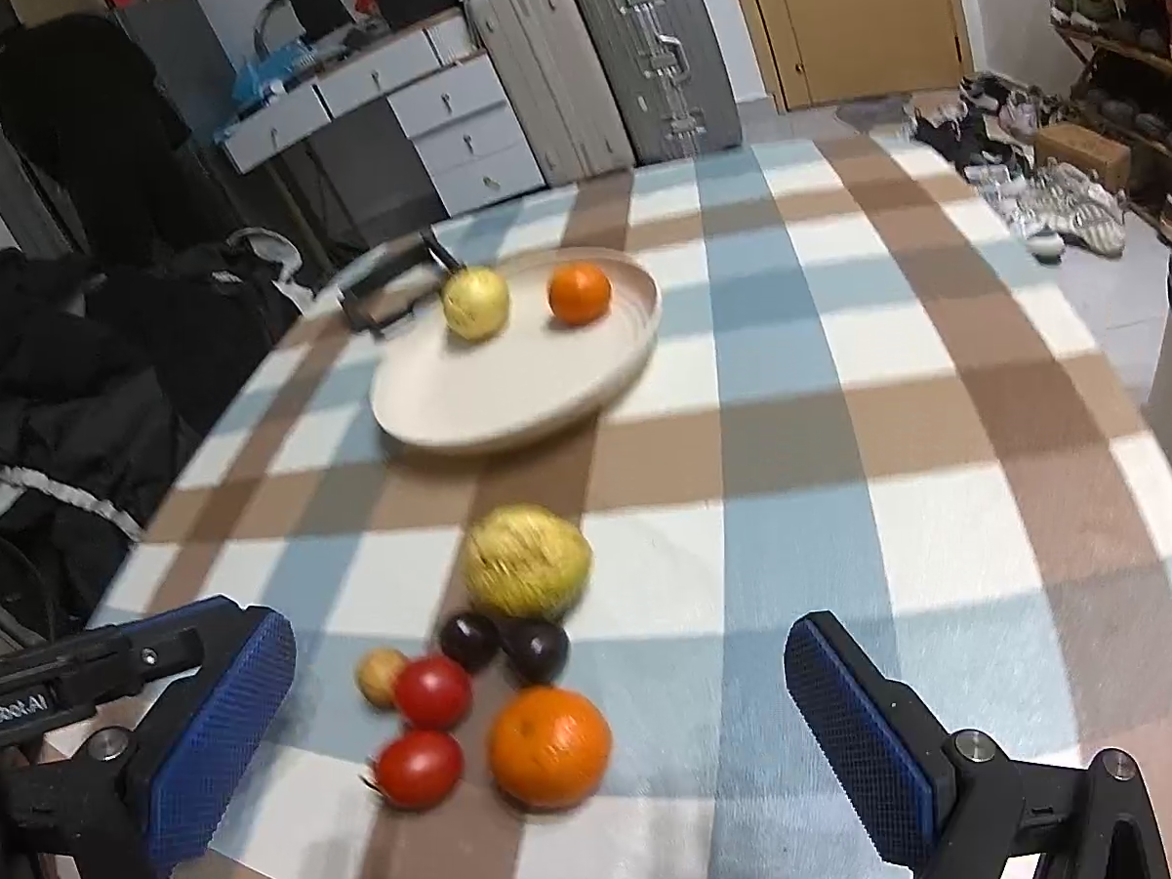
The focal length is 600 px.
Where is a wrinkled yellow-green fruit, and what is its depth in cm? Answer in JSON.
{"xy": [529, 560], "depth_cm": 24.2}
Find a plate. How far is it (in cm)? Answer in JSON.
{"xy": [442, 392], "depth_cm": 43.4}
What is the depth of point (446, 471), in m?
0.374
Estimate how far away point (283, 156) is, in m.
2.422
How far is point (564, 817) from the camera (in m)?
0.197
